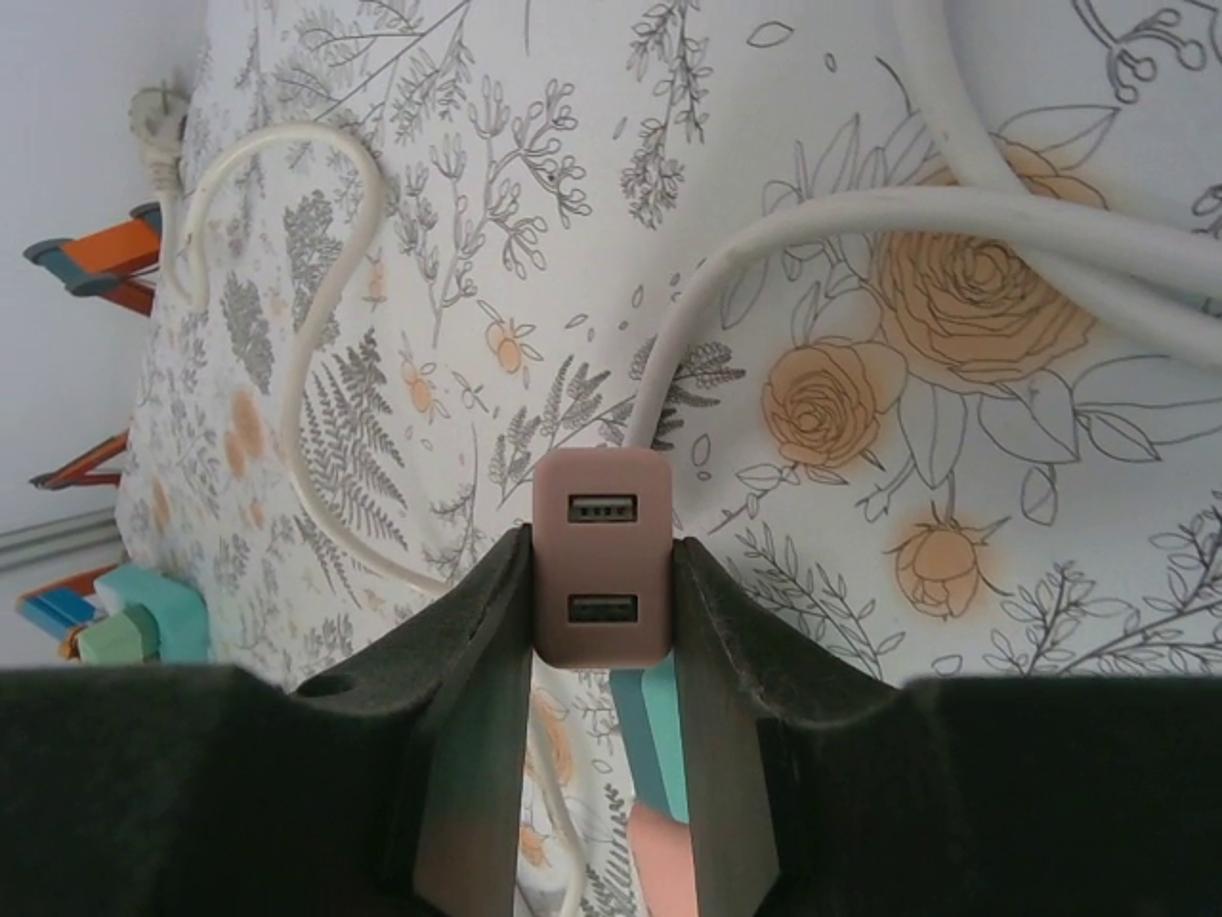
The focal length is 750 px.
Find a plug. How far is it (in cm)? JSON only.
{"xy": [600, 526], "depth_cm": 13.5}
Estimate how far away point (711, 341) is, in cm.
17.1
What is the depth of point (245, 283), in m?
0.363
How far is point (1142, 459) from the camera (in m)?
0.116
